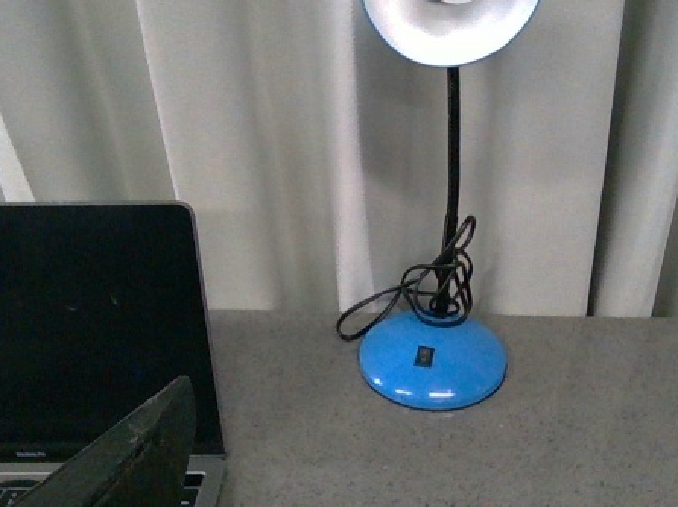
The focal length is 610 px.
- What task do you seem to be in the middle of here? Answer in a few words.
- Possibly reaching toward the laptop
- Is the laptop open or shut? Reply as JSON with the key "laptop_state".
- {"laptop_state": "open"}
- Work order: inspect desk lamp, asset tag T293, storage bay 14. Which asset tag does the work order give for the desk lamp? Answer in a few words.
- Asset tag T293
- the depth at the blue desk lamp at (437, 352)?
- roughly 53.4 centimeters
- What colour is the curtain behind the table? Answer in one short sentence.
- The curtain is white.
